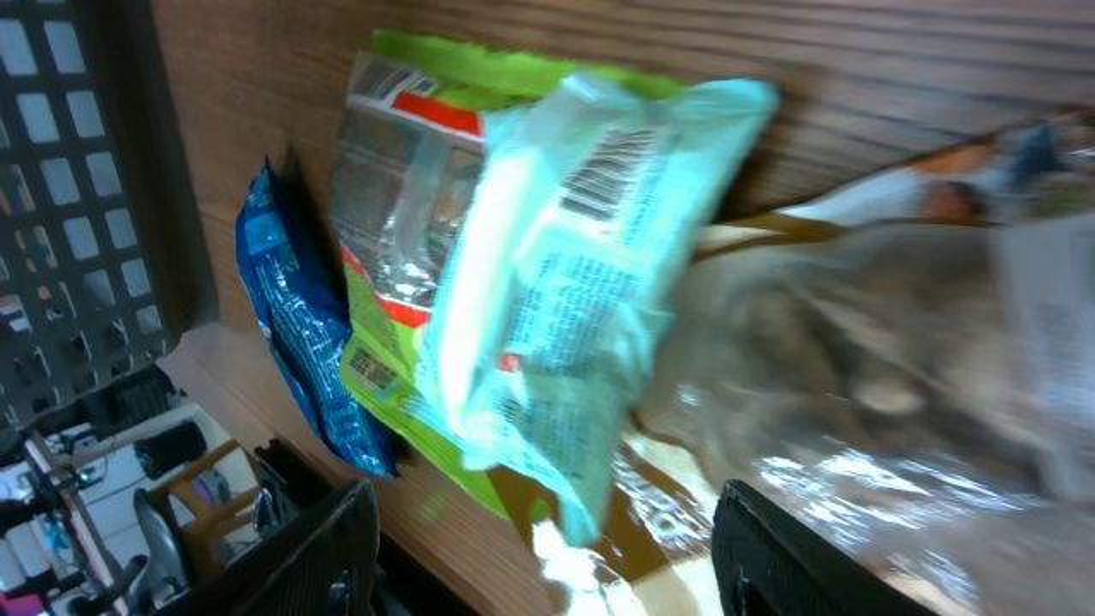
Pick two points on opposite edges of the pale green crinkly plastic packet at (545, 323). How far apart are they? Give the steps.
True span ≈ 11.2 cm
Opposite edges: (487, 468), (638, 97)
Span in the image = sqrt((638 - 487)^2 + (468 - 97)^2) = 401 px
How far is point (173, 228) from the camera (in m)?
0.404
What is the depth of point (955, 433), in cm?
11.6
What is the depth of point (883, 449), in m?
0.125
